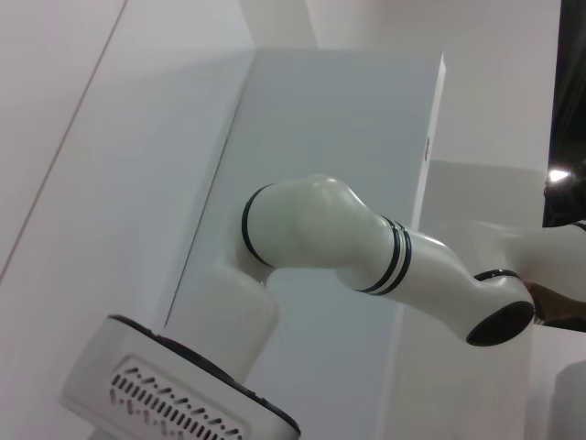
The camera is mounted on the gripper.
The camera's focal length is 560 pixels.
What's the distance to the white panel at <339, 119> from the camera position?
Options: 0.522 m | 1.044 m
1.044 m
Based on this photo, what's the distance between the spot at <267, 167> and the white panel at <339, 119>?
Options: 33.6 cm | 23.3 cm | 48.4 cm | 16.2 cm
16.2 cm
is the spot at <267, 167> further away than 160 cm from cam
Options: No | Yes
No
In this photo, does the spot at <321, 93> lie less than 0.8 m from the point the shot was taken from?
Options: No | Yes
No
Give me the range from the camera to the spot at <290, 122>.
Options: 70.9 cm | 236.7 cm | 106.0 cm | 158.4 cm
106.0 cm
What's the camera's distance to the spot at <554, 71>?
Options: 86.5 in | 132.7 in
86.5 in
